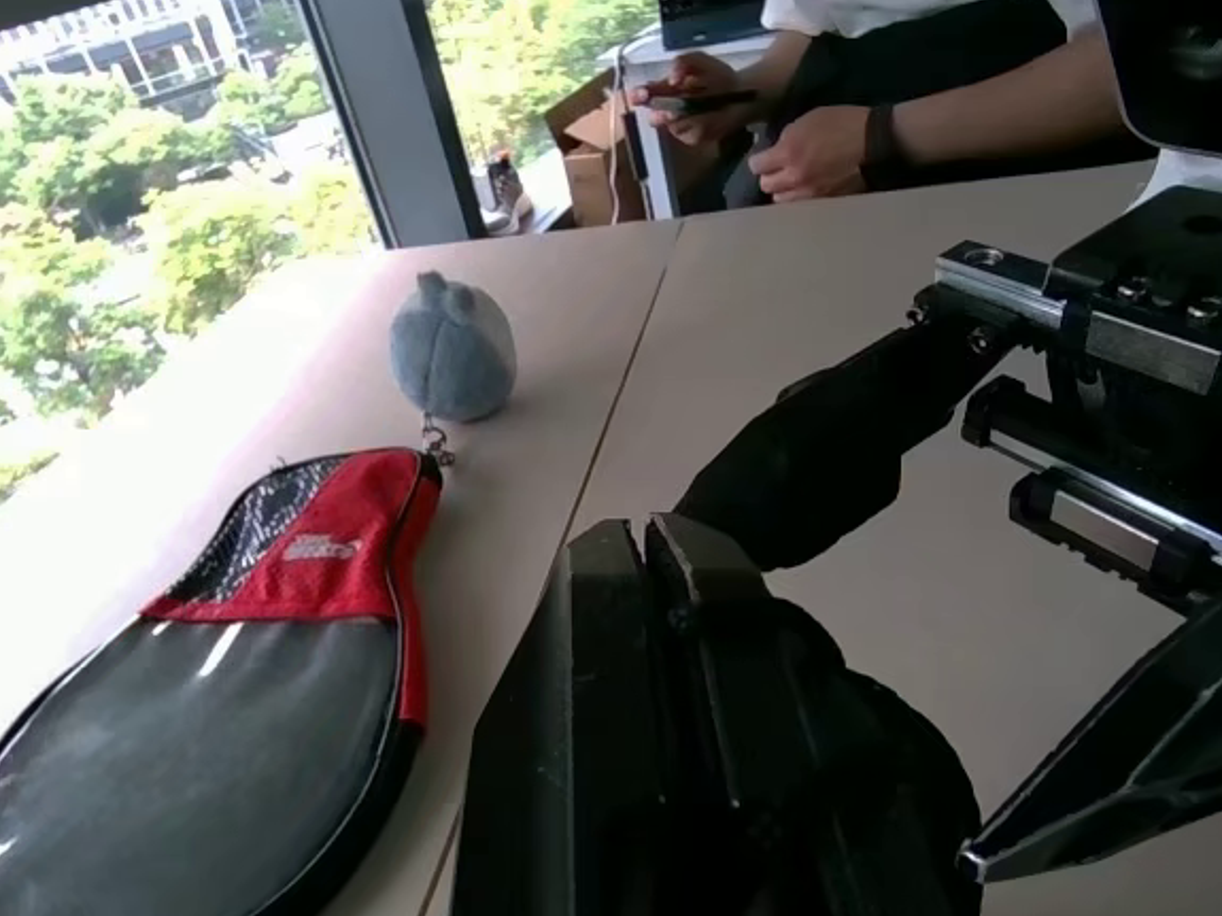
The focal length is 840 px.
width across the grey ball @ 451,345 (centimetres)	7
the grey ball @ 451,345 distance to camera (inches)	17
